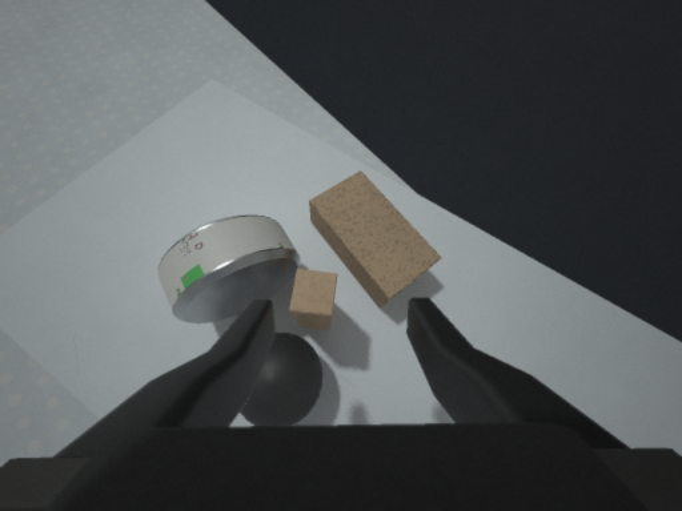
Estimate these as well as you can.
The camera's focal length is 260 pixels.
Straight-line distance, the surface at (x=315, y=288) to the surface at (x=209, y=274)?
2 in.
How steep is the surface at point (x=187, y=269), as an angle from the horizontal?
23°.
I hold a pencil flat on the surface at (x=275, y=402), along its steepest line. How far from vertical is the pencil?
67°.
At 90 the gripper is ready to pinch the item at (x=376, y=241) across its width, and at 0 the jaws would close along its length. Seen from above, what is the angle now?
54°.
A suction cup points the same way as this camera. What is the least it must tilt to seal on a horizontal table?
22°.
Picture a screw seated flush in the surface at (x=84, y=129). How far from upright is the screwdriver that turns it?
0°.
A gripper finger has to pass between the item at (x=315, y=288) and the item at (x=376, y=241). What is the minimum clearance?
1 in.
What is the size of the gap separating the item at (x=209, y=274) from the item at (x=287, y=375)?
1 in.
